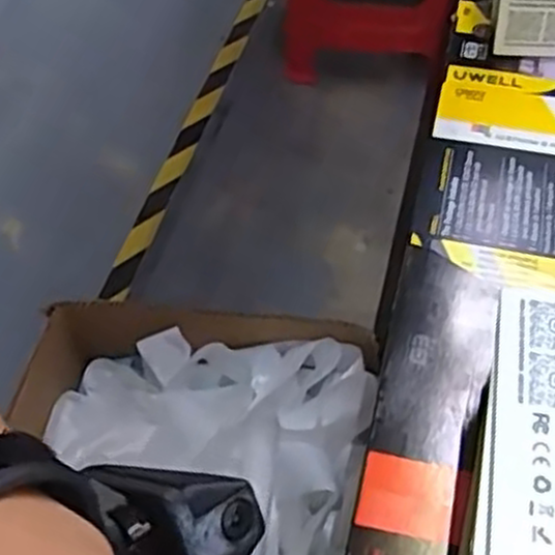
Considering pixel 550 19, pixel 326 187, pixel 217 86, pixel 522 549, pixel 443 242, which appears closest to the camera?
pixel 522 549

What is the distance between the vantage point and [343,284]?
1300 mm

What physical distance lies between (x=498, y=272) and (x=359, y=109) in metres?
1.137

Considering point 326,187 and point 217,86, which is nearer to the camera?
point 326,187

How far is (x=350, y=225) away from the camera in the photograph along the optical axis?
1319mm

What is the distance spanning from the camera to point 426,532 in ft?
0.852

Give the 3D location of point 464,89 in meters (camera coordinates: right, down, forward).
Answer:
(0.092, -0.092, 0.376)

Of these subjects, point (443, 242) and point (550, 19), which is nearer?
point (443, 242)

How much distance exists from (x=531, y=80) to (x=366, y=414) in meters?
0.366

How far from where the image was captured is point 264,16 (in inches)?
66.82

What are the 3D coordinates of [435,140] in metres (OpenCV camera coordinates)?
(0.073, -0.063, 0.358)

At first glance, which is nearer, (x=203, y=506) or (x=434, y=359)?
(x=203, y=506)

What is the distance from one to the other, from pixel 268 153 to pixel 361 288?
317 mm

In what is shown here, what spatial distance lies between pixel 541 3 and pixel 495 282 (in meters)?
0.147

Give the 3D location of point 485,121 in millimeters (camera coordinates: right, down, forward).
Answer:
(97, -73, 359)

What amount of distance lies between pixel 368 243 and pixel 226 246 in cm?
24.7

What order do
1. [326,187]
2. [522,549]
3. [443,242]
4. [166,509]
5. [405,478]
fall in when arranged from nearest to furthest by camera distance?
1. [522,549]
2. [166,509]
3. [405,478]
4. [443,242]
5. [326,187]

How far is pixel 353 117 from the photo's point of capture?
140.5 cm

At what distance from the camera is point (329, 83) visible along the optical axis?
144.4 cm

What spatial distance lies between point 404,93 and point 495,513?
4.062 ft

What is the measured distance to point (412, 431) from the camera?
11.03 inches

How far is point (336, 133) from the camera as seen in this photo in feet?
4.621

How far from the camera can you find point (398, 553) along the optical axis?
0.258m
